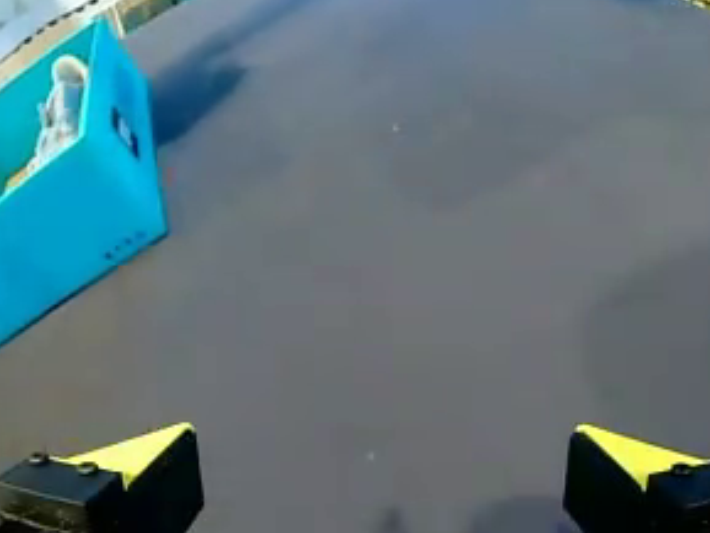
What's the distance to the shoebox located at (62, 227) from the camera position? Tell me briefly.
17.2 inches, roughly.
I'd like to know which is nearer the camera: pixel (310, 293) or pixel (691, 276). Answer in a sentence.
It looks like pixel (691, 276) is nearer.
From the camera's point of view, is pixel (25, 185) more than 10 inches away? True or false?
True
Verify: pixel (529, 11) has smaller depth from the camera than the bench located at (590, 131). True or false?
False
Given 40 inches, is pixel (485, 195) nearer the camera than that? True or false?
True
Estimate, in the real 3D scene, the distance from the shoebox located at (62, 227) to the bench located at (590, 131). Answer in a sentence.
The distance is about 19.1 inches.
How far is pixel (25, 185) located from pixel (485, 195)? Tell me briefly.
Estimated: 15.5 inches.
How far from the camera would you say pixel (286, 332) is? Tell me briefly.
Depth: 15.2 inches.
